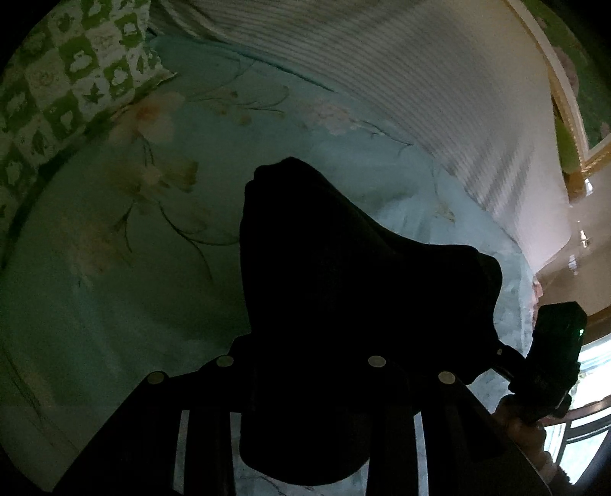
Operator: What depth does the camera see point (291, 100) at?
A) 11.1 cm B) 16.9 cm C) 39.5 cm D) 25.9 cm
Robot: D
Operator: Where along the depth axis is point (103, 241), counting from the camera?
A) 14.1 cm B) 24.3 cm
Robot: A
Operator: Need the closer of point (126, 280) and point (201, 115) to the camera.
A) point (126, 280) B) point (201, 115)
Robot: A
Operator: Is point (207, 252) less than 40 cm away from where the picture was taken?
A) Yes B) No
Robot: A
Operator: Please tell me the depth of point (214, 94) as seen from the camera.
A) 11.6 cm B) 40.9 cm C) 77.0 cm D) 21.8 cm
Robot: D
Operator: what's the real distance point (323, 98) to point (207, 252)
A) 26.3 cm B) 37.6 cm C) 18.3 cm D) 12.8 cm
Robot: A
